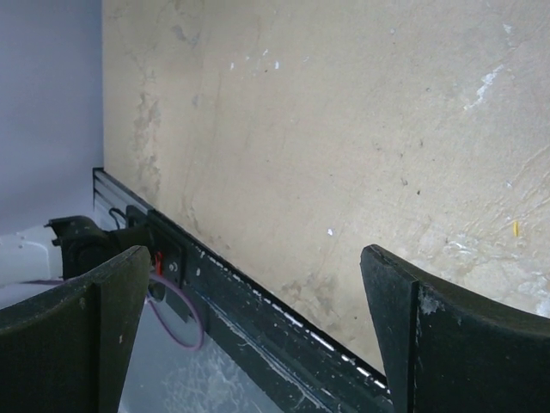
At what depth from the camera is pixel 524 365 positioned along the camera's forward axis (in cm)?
6.0

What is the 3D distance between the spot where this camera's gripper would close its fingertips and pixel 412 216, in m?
0.165

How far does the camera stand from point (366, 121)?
0.958 ft

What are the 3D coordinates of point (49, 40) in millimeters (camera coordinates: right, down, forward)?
(-400, -293, 637)

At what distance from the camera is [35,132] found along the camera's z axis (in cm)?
66.9

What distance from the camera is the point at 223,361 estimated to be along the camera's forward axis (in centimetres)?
48.0

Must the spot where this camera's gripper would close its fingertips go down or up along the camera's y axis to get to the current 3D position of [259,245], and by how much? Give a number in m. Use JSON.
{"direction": "down", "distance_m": 0.025}

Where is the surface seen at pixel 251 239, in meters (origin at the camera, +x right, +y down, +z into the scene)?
(-0.027, 0.037, 0.417)

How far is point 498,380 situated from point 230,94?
1.274ft

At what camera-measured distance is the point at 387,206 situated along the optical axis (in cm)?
28.8

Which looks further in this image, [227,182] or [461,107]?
[227,182]

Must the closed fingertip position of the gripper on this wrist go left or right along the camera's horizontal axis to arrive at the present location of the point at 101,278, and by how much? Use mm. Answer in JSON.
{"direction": "left", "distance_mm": 41}

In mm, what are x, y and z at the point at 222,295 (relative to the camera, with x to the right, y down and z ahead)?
(-68, 114, 470)

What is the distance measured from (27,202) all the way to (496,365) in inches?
32.38

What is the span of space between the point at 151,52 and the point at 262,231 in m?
0.331

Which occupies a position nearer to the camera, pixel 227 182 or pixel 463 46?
pixel 463 46

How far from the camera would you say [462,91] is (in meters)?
0.239

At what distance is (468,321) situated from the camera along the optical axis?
76 mm

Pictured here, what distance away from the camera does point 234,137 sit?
0.417 metres

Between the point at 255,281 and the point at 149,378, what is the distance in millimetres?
413

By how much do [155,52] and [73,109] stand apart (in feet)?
0.910

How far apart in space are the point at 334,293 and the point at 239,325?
0.162 m

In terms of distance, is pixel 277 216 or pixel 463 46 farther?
pixel 277 216

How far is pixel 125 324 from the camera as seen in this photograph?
119 mm

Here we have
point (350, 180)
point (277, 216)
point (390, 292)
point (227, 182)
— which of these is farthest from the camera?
point (227, 182)

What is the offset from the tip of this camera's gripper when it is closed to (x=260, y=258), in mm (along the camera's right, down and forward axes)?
(-8, 39, 260)

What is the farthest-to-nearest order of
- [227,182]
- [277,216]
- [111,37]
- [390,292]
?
[111,37] → [227,182] → [277,216] → [390,292]
